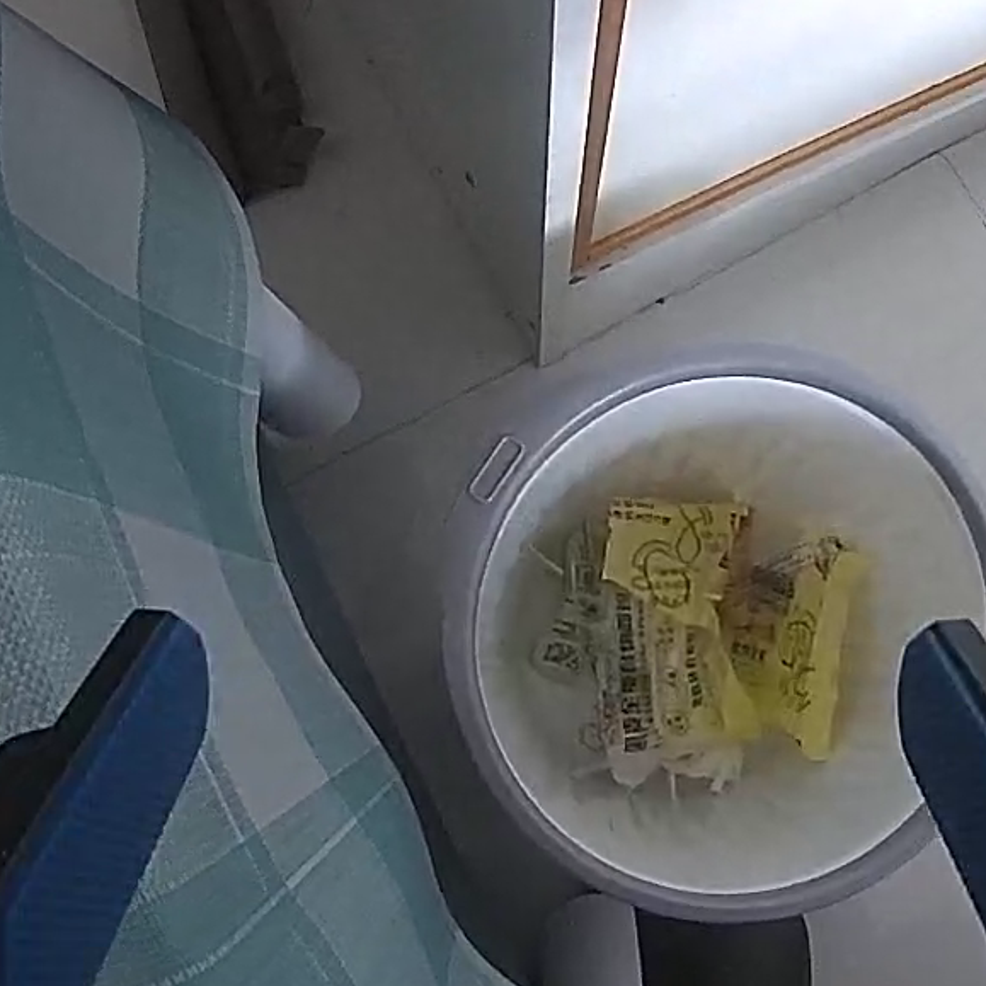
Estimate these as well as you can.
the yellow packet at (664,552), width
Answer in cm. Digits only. 6.4
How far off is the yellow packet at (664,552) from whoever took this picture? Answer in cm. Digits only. 51.9
